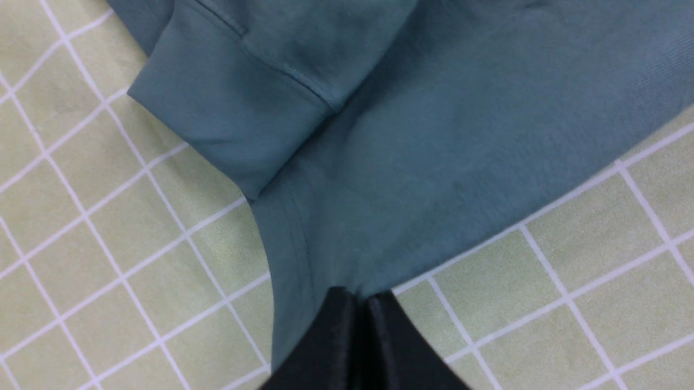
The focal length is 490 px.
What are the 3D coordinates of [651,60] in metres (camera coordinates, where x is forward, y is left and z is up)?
(0.187, -0.115, 0.053)

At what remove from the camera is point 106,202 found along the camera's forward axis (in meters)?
0.262

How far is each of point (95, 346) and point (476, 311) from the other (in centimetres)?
20.6

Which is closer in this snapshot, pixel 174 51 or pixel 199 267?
pixel 174 51

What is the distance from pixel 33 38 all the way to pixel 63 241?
0.110 m

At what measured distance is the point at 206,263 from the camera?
9.88 inches

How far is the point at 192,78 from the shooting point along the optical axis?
21.0 centimetres

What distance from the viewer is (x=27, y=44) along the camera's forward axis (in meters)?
0.262

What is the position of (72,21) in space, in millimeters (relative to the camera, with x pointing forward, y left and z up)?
(255, 143, 93)

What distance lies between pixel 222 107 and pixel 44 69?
122mm

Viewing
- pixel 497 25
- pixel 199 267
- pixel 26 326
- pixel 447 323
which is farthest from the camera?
pixel 26 326

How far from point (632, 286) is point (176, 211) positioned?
8.59 inches

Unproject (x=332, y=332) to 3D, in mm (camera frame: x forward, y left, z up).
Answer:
(92, 3, -25)

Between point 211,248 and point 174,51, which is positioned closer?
point 174,51

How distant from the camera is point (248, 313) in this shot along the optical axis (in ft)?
0.817

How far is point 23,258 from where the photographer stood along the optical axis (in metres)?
0.276

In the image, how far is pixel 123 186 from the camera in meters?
0.258

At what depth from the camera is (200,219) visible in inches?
9.85

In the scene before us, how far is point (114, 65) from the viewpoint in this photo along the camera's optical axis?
25.3 centimetres

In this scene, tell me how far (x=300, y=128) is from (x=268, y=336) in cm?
10.8

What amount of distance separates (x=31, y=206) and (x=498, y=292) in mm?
251

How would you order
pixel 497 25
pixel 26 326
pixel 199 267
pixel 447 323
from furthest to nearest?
pixel 26 326, pixel 199 267, pixel 447 323, pixel 497 25

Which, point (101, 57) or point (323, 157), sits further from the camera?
point (101, 57)
